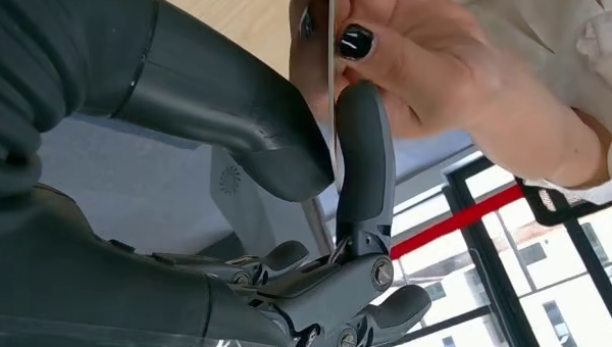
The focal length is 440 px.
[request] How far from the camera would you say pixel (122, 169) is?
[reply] Approximately 2167 millimeters.
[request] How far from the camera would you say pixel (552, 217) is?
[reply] Approximately 1030 millimeters.
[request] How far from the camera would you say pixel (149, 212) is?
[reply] Approximately 2657 millimeters.
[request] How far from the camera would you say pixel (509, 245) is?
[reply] Approximately 3283 millimeters.
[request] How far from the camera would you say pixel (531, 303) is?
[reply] Approximately 3048 millimeters.
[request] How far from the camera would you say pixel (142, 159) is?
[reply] Approximately 2142 millimeters.
